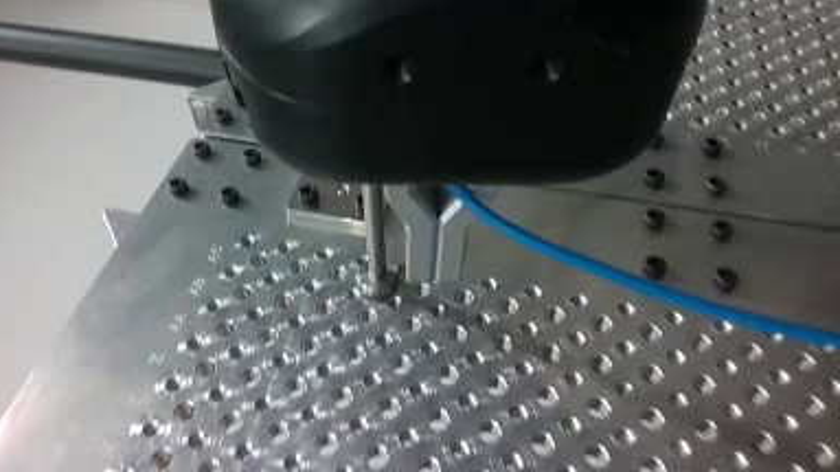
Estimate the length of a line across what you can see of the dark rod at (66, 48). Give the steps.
True size ≈ 2.6 cm
Edge pixels: (64, 67), (68, 32)
Apparent size = √((68 - 64)² + (67 - 32)²) = 35 px
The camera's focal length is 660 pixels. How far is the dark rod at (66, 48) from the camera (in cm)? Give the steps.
Distance from the camera = focal length · true size / apparent size = 660 · 2.6 / 35 = 49.0 cm
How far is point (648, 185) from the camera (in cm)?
34.4
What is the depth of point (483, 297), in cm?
30.0
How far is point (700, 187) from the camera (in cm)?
34.1
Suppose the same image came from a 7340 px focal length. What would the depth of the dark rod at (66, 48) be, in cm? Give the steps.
Distance from the camera = focal length · true size / apparent size = 7340 · 2.6 / 35 = 545.3 cm
